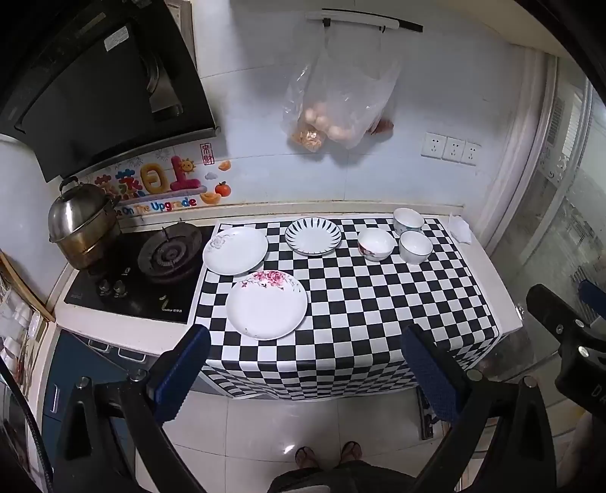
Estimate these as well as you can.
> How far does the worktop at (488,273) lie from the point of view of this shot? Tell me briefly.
61.4 centimeters, roughly.
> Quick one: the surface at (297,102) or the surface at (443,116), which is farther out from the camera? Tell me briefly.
It's the surface at (443,116).
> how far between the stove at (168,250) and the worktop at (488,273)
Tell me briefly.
approx 109.9 centimeters
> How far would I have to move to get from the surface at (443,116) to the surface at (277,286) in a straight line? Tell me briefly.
About 74.6 centimeters, straight-line.
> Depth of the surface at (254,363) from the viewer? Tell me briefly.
Looks like 46.8 centimeters.
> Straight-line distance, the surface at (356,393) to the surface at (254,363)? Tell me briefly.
~41.2 centimeters
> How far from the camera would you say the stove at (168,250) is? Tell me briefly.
68.8 centimeters or so.
